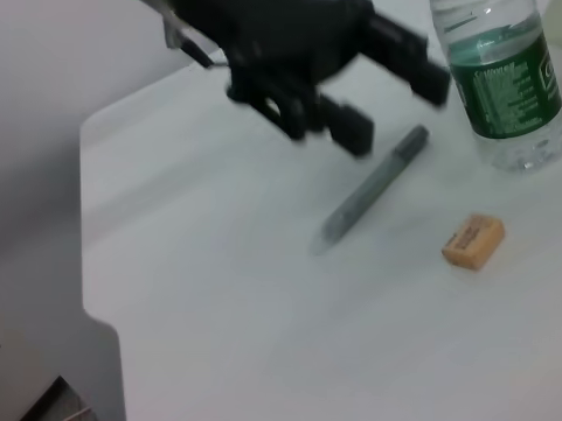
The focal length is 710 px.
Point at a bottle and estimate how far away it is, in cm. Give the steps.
Position in the image: (492, 60)
Edges: (440, 40), (536, 8)
Size in the image = √((536 − 440)² + (40 − 8)²) = 101 px
Physical size ≈ 5.7 cm
Distance from the camera = focal length × physical size / size in the image = 710 × 5.7 / 101 = 40.1 cm
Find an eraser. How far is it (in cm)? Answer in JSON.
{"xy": [473, 241], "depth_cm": 39.7}
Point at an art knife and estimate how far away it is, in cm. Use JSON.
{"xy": [372, 189], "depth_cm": 48.2}
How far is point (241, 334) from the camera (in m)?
0.42
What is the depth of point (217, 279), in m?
0.48
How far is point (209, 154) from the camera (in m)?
0.64
